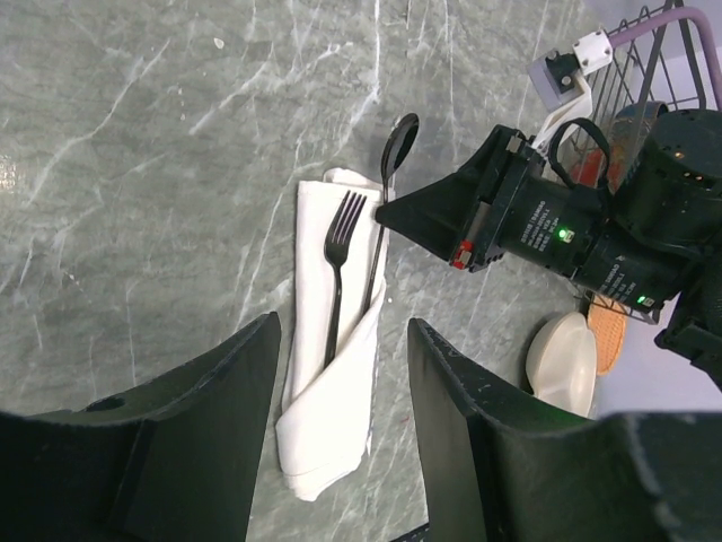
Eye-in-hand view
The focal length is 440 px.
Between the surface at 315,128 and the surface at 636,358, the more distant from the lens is the surface at 636,358.
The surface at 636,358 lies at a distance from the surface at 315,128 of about 78.1 cm.
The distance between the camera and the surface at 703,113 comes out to 22.2 cm.
